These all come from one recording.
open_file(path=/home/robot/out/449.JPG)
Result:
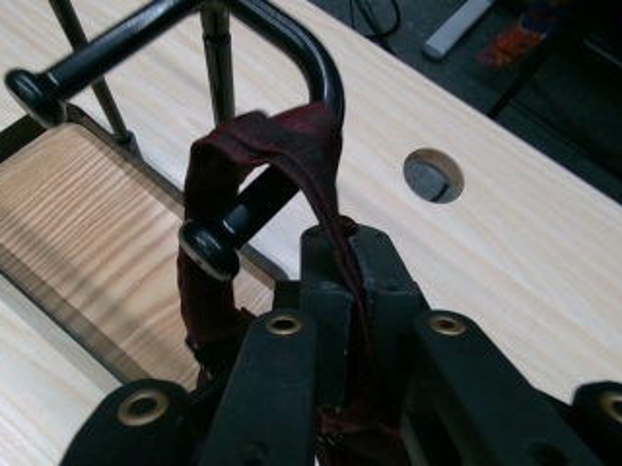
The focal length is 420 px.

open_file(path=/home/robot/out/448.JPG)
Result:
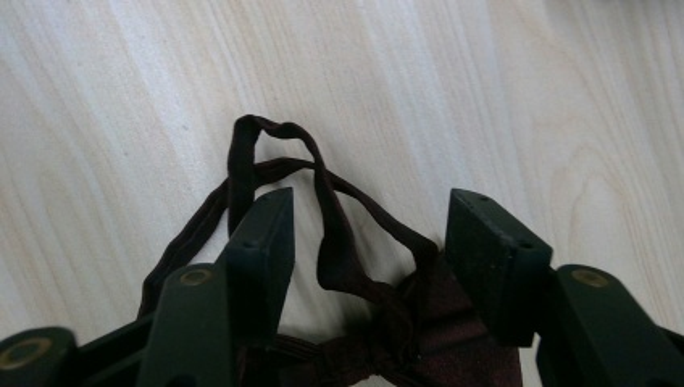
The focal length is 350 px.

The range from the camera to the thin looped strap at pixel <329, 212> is thirteen centimetres.
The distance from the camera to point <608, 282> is seven centimetres.
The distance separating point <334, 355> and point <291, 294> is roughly three centimetres.
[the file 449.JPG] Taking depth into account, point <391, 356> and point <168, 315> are nineteen centimetres apart.
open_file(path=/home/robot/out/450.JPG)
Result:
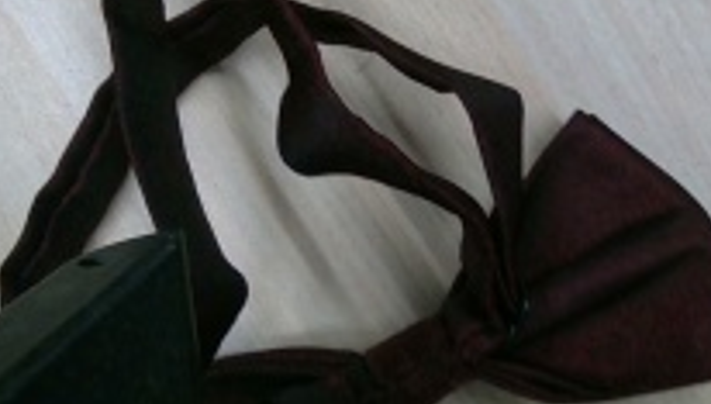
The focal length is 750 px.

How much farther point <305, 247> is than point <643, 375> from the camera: two centimetres.
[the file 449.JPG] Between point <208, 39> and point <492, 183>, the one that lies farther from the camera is point <492, 183>.
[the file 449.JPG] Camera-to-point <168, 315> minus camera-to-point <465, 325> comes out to seventeen centimetres.
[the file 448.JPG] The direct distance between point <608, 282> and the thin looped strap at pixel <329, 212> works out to eight centimetres.
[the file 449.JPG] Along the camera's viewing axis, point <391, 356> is eight centimetres out.
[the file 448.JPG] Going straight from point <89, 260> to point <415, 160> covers thirteen centimetres.
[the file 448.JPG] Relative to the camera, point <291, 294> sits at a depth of fourteen centimetres.
